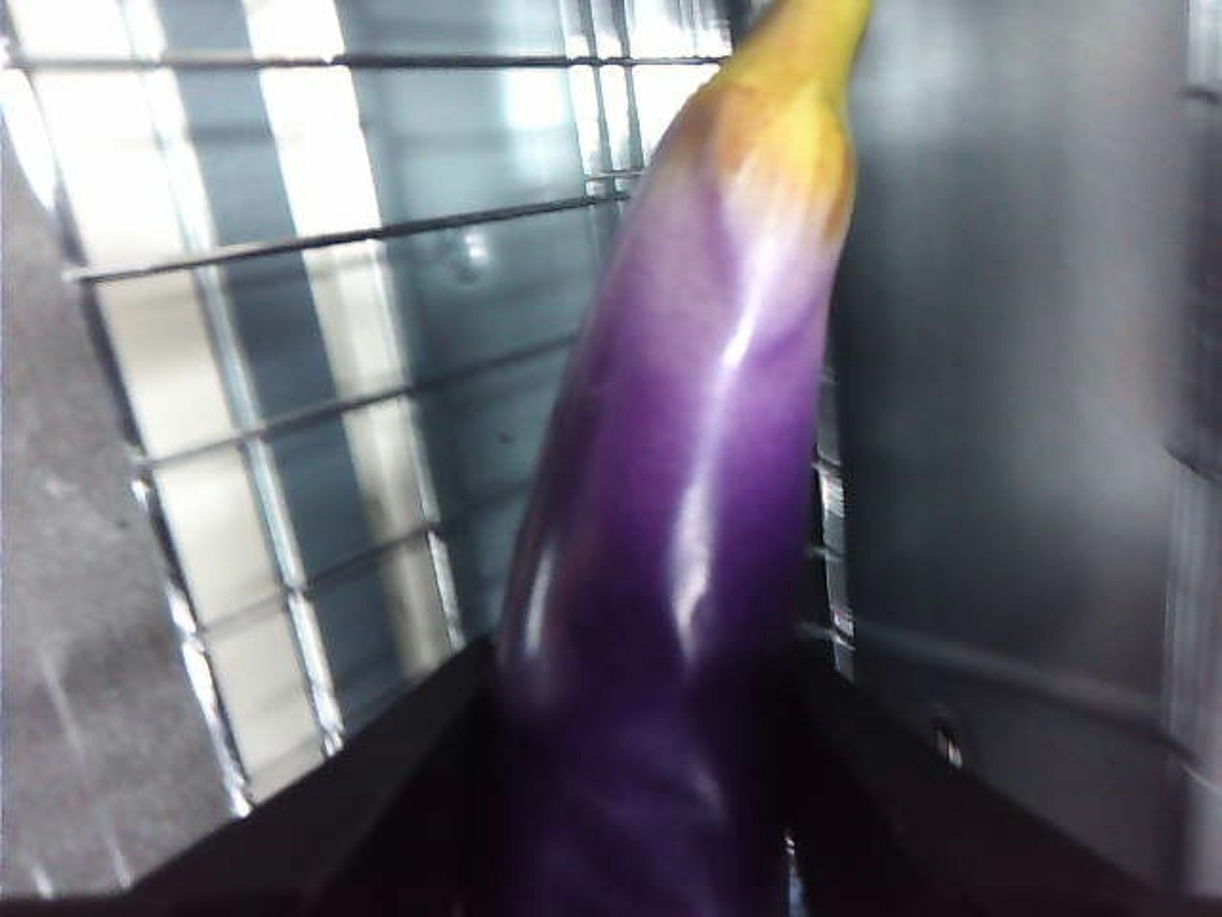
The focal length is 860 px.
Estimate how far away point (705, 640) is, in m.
0.085
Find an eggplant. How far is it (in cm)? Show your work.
Pixel: (642, 644)
Edge pixels: (544, 445), (811, 470)
Apparent span = √((811 - 544)² + (470 - 445)²) = 268 px
Real span ≈ 2.9 cm
Distance = focal length × real span / apparent span = 860 × 2.9 / 268 = 9.3 cm
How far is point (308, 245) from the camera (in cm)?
19.4
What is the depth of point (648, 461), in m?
0.086
